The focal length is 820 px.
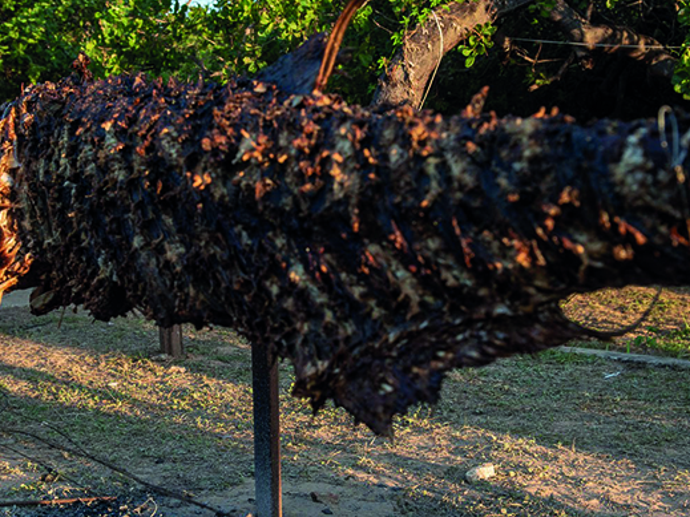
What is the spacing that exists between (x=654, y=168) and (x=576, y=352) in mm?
6624

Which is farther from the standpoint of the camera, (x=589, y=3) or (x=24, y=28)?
(x=24, y=28)

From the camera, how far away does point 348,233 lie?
153 cm

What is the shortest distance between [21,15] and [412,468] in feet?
33.6

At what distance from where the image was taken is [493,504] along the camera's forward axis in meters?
4.16

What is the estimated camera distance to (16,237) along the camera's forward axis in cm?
226

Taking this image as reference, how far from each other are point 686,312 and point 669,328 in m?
0.92

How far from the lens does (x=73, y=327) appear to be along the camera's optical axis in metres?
8.90

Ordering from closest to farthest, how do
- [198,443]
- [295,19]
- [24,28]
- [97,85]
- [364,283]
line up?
1. [364,283]
2. [97,85]
3. [198,443]
4. [295,19]
5. [24,28]

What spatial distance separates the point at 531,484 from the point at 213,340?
4453 millimetres

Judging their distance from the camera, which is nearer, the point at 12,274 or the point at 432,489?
the point at 12,274

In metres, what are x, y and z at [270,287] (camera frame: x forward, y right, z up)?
(1.68, -0.15, -0.06)

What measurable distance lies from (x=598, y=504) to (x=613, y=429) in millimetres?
1393

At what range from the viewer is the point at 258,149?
161 cm

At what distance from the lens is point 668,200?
3.87ft

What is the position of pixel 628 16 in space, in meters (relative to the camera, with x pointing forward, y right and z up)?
(8.53, 2.89, 2.47)

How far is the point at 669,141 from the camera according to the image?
3.85 ft

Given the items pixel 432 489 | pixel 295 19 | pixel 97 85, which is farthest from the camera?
pixel 295 19

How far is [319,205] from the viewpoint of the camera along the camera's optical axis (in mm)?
1539

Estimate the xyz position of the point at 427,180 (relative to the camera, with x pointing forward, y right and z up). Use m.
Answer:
(1.42, 0.14, 0.14)

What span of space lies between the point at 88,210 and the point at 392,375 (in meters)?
0.96

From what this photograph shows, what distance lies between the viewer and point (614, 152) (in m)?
1.23

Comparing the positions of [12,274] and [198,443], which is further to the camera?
[198,443]
